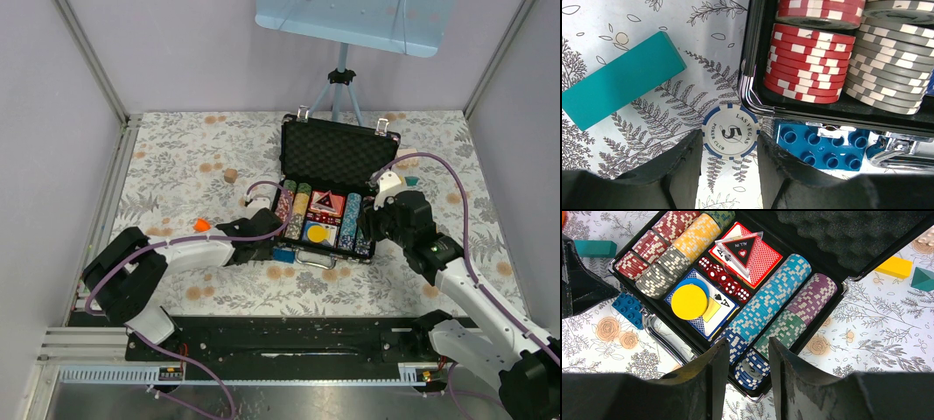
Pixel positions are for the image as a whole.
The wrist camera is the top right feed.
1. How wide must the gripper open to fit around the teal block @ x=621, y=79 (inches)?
About 1.0 in.
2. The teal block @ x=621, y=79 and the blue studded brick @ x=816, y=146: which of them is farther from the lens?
The blue studded brick, by depth.
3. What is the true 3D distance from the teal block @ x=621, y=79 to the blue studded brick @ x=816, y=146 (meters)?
Just about 0.129 m.
